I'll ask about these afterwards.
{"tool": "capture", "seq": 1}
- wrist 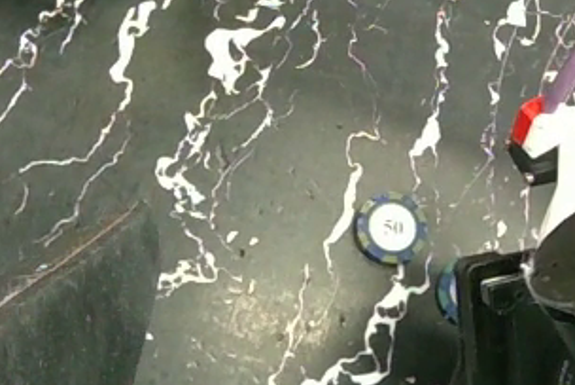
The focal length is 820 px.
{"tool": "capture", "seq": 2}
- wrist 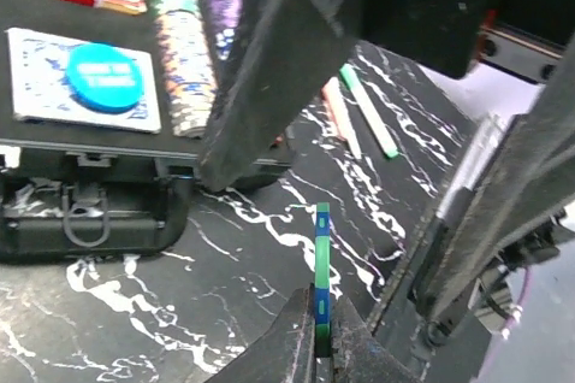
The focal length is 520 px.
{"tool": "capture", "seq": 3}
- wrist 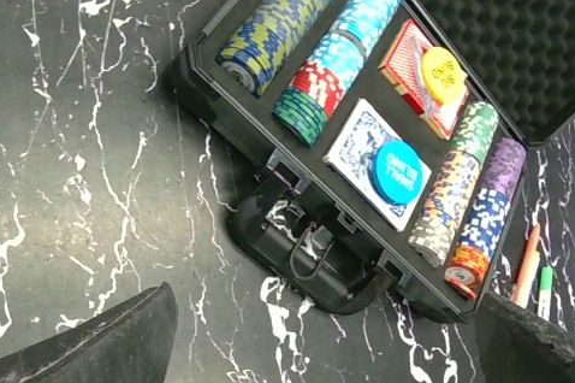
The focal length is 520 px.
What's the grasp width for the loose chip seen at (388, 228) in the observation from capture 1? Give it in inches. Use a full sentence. The real-world width of the loose chip seen at (388, 228) in the observation from capture 1 is close to 1.6 inches.
